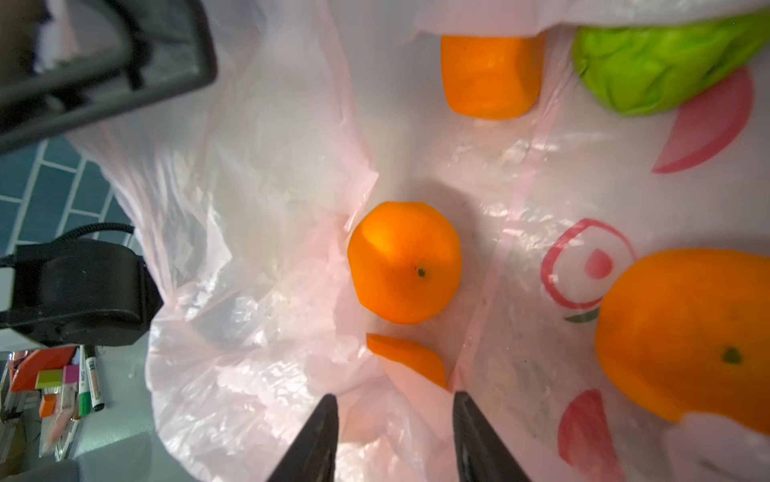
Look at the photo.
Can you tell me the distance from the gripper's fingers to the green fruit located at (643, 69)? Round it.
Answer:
0.18 m from the fingertips.
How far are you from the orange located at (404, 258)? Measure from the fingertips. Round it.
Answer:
0.08 m from the fingertips.
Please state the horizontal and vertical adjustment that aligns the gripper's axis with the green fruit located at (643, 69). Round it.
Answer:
It's 0.12 m right and 0.10 m up in the gripper's frame.
